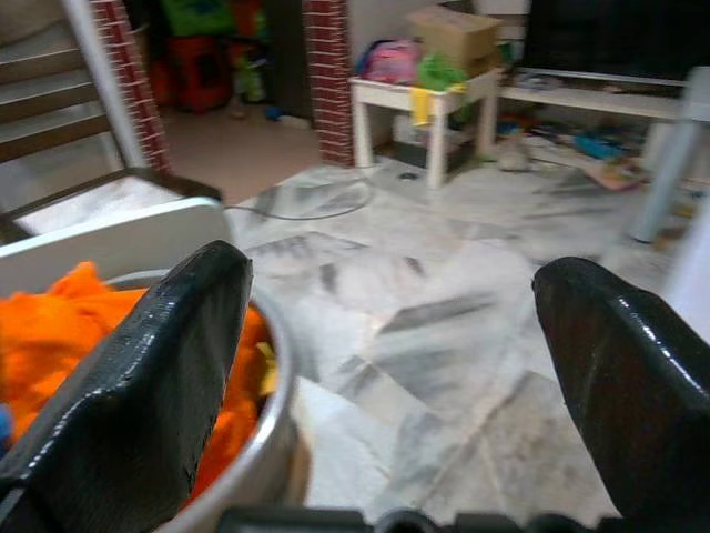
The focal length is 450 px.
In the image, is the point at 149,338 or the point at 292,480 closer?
the point at 149,338

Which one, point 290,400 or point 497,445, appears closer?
point 290,400

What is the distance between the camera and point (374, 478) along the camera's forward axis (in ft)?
2.96

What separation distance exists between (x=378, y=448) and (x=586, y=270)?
94.8 cm

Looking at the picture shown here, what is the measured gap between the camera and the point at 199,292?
7.4 centimetres

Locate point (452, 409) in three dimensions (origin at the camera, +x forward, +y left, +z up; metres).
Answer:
(1.019, -0.220, -0.328)

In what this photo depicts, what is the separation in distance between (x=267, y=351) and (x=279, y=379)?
0.06 metres

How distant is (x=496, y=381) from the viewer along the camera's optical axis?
42.26 inches

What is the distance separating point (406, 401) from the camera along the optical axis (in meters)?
1.04

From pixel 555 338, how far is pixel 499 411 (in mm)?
1005

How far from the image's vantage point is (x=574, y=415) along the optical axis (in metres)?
0.09

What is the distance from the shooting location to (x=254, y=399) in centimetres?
40.6

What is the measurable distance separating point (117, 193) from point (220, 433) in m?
0.90

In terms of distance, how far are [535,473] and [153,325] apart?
1.00 metres

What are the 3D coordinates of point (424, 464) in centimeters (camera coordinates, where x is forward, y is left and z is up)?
(92.1, -14.1, -41.1)

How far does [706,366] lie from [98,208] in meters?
1.15

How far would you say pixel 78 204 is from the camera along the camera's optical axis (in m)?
1.03

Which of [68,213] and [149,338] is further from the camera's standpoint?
[68,213]

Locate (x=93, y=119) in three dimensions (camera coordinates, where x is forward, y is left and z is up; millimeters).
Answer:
(1118, 664, 371)

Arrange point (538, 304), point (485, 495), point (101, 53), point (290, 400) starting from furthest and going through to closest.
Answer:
point (101, 53), point (485, 495), point (290, 400), point (538, 304)

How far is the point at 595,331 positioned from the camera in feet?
0.26

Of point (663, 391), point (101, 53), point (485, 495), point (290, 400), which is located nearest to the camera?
point (663, 391)

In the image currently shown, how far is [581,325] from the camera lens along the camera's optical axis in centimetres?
8.4
